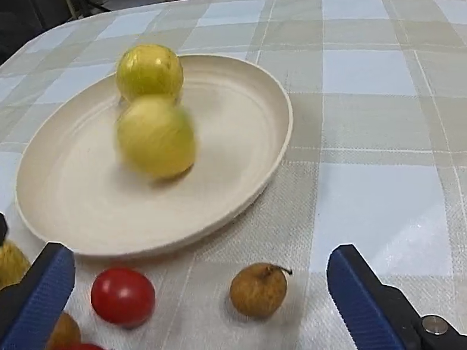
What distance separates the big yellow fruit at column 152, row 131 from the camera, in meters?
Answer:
0.209 m
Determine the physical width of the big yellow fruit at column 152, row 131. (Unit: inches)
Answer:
1.9 in
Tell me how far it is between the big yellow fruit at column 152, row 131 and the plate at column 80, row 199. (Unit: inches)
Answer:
3.0 in
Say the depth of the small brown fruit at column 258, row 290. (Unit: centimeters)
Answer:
14.5 cm
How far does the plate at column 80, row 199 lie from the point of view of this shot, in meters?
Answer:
0.240 m
